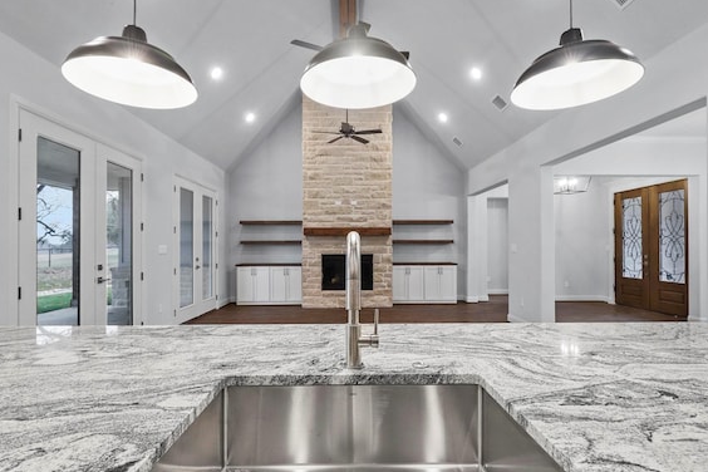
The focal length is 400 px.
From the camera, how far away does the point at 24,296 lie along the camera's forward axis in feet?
9.42

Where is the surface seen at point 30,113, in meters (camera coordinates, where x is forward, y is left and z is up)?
(2.94, 2.38, 0.90)

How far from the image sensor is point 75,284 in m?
3.49

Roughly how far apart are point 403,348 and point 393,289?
256 inches

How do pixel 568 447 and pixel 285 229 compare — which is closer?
pixel 568 447

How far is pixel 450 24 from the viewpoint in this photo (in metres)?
4.22

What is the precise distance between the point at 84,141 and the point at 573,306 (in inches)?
311

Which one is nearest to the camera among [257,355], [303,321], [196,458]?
[196,458]

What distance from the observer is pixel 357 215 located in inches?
291

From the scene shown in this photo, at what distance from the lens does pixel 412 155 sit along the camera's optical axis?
327 inches

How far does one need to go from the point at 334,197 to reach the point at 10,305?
205 inches

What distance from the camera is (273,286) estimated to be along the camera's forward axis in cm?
775

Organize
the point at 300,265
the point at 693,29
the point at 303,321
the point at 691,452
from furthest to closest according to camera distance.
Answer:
the point at 300,265, the point at 303,321, the point at 693,29, the point at 691,452

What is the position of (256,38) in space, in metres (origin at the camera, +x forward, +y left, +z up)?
(4.67, 1.14, 2.30)

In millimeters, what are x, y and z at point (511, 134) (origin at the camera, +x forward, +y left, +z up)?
(5571, -2193, 1406)

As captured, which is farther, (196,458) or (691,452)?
(196,458)

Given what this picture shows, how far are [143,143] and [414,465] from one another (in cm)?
466

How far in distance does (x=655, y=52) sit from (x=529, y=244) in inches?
109

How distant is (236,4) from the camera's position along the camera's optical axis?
3934mm

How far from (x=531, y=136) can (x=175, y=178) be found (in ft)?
15.8

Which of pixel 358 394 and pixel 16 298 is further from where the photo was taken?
pixel 16 298

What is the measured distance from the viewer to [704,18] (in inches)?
105

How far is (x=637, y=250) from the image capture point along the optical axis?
24.1 feet
